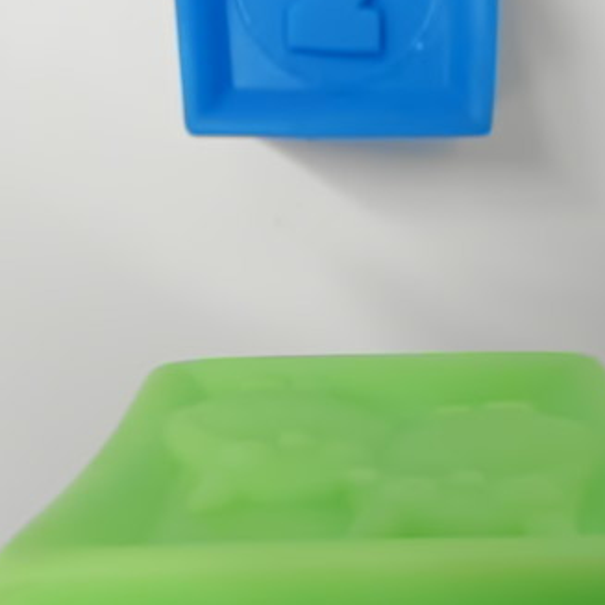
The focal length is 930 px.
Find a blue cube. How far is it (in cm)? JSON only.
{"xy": [317, 34], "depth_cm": 15.9}
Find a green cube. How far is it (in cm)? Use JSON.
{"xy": [424, 587], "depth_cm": 6.9}
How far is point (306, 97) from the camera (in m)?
0.164
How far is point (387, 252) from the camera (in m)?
0.221
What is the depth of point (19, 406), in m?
0.230
